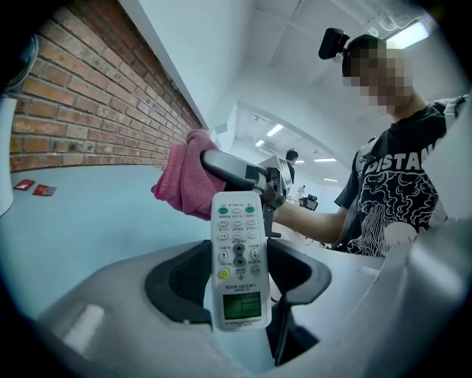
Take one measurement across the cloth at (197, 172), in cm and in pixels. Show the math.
Actual span ≈ 6.7 cm
Endpoints: (168, 159), (225, 186)
Apparent span = √((225 − 168)² + (186 − 159)²) = 63 px
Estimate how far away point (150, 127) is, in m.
0.628
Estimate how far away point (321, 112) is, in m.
1.688
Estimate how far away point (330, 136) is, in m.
1.791
